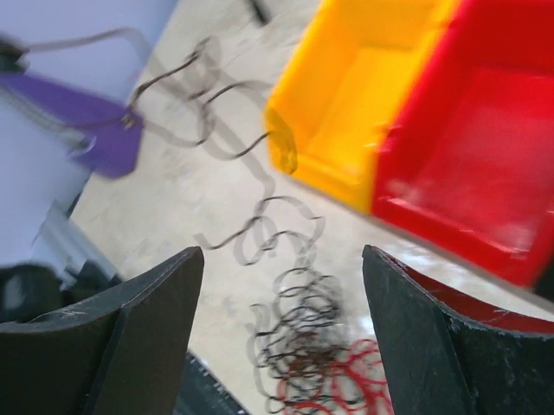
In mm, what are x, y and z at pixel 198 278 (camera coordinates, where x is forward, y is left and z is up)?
(141, 35, -27)

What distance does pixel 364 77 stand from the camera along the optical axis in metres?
0.357

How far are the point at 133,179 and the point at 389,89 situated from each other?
15.65 inches

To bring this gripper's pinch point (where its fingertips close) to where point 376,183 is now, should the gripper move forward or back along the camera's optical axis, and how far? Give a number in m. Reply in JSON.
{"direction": "forward", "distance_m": 0.115}

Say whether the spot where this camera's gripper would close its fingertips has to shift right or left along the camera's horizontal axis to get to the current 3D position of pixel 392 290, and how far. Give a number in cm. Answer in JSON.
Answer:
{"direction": "right", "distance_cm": 3.5}

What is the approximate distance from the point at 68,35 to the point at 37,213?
318mm

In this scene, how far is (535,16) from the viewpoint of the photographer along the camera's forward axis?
229 millimetres

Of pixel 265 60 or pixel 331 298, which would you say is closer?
pixel 331 298

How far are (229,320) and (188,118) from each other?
29.7 centimetres

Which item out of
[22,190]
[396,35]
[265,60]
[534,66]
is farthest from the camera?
[22,190]

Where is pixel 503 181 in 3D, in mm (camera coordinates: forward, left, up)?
(267, -174, 25)

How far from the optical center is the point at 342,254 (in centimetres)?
32.5

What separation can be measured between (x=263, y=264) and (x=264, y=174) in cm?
10.6

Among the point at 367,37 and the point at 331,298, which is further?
the point at 367,37

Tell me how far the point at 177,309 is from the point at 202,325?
0.975 ft

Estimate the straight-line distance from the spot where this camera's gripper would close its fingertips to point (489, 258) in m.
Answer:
0.163

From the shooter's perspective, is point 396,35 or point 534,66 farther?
point 396,35

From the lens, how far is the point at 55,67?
1.825 ft

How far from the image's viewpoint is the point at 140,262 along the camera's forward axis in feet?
1.555

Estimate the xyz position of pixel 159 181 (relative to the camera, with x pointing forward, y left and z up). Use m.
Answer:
(0.497, 0.181, 0.045)

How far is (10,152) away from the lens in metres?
0.557

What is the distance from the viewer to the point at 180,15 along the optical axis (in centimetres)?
58.3

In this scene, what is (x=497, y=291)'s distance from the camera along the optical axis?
0.253 meters

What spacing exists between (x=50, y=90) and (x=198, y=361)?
39.8 centimetres

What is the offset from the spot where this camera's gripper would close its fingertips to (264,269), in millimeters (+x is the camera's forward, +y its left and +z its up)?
(216, 19, -43)

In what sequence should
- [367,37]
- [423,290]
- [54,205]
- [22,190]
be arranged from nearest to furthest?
[423,290] → [367,37] → [22,190] → [54,205]

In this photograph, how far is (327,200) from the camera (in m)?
0.347
